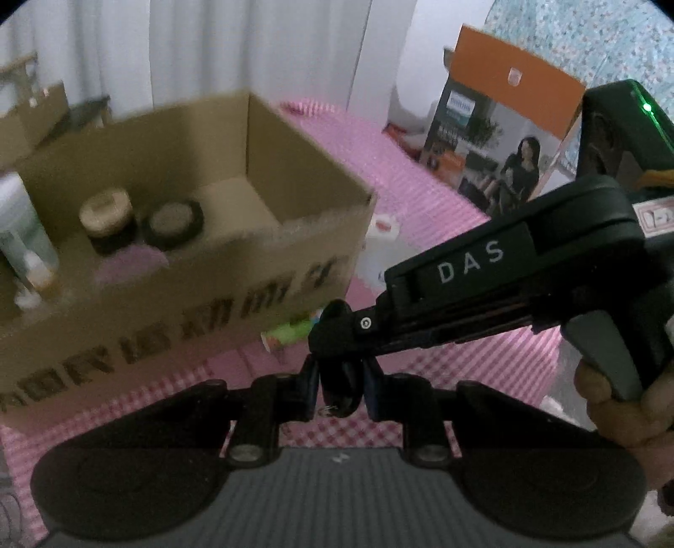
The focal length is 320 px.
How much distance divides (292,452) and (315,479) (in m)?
0.010

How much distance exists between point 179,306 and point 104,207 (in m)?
0.176

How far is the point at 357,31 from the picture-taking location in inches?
43.50

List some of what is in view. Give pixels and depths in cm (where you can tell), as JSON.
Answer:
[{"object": "black tape roll", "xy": [175, 219], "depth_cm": 27.6}, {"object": "open cardboard box", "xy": [236, 269], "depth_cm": 16.6}, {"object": "white bottle", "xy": [20, 227]}, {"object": "gold-lidded dark jar", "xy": [107, 219], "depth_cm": 22.4}, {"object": "green tube", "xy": [295, 332], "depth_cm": 23.9}]

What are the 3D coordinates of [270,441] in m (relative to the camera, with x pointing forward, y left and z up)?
(0.064, 0.016, -0.035)

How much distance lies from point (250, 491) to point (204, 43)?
4.444 feet

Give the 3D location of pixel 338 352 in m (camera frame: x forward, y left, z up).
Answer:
(0.112, 0.000, -0.023)

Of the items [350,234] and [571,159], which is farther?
[571,159]

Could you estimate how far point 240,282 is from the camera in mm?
175

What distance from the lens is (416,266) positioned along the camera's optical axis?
0.258ft

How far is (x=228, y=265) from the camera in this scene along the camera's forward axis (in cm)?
15.9

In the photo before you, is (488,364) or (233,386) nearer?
(233,386)

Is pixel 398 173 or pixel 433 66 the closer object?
pixel 398 173

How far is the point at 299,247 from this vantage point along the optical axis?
181mm

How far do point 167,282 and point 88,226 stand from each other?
170 millimetres

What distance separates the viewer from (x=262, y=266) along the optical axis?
0.175 m

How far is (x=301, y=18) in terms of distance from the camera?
3.095 ft

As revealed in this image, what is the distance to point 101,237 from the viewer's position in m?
0.234
